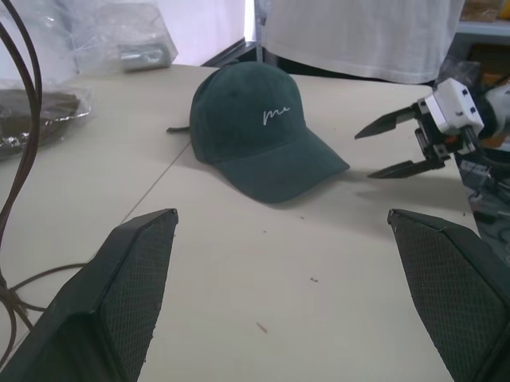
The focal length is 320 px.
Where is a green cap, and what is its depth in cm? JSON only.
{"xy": [255, 131], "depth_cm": 40.2}
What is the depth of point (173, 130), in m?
0.510
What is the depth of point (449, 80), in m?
0.299
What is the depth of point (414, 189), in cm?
39.1
